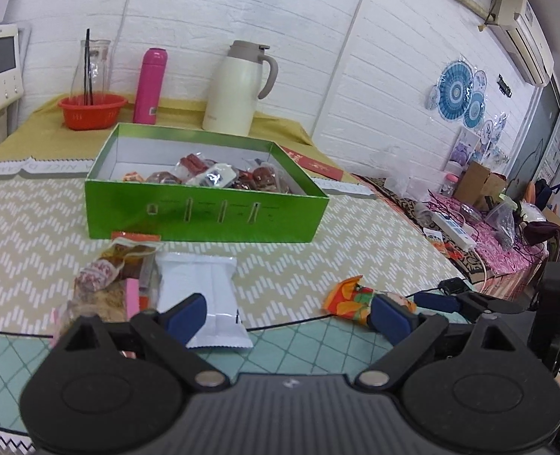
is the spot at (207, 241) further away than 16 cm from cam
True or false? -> true
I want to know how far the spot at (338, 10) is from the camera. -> 66.0 cm
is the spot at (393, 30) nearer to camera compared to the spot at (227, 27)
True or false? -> false
